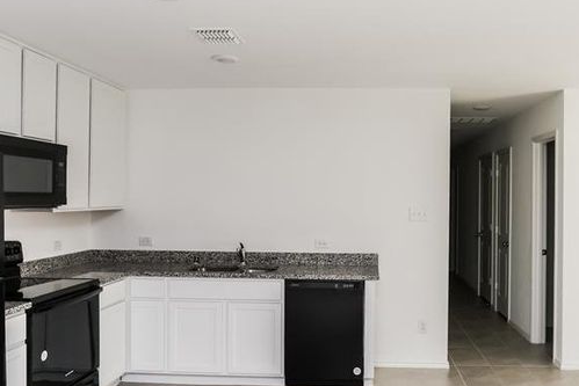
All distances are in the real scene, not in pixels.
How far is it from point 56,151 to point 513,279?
15.7 ft

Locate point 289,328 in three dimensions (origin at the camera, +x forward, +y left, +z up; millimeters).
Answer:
(4088, -15, -1024)

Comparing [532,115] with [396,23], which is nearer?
[396,23]

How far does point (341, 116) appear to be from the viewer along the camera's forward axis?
15.3 feet

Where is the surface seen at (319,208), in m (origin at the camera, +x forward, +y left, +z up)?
(4.72, -0.28, -0.13)

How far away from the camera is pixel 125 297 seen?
429 centimetres

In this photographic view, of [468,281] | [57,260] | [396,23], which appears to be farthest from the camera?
[468,281]

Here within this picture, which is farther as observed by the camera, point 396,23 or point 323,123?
point 323,123

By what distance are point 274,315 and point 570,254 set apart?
255 cm

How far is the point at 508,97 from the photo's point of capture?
4.78m

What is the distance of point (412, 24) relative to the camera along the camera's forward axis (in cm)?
284

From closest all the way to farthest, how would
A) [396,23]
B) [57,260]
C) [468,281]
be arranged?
[396,23], [57,260], [468,281]

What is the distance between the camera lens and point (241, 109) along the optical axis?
4.82 m

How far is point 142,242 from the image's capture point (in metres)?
4.98

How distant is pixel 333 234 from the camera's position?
4706 mm

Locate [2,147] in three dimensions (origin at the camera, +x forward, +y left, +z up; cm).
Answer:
(325, 159, 26)

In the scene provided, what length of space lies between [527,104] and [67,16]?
4.17 meters

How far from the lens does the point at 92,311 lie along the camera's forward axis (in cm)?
374

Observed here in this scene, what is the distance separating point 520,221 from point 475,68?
2489 mm

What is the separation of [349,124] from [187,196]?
1576 mm

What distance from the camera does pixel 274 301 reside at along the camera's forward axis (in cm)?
415

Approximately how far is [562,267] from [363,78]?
92.5 inches

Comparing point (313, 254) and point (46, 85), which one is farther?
point (313, 254)
